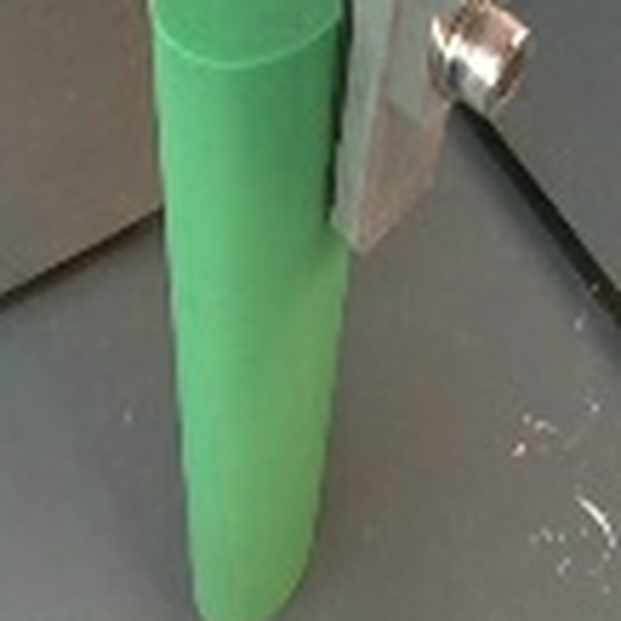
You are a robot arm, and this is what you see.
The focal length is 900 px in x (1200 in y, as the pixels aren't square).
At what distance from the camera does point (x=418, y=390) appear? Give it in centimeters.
27.4 centimeters
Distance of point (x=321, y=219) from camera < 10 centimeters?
No
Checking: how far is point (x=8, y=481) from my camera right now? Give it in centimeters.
24.9 centimeters
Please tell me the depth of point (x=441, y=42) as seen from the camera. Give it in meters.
0.115 meters
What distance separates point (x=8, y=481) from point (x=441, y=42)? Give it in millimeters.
180 millimeters
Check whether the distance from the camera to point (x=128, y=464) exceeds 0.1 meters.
Yes
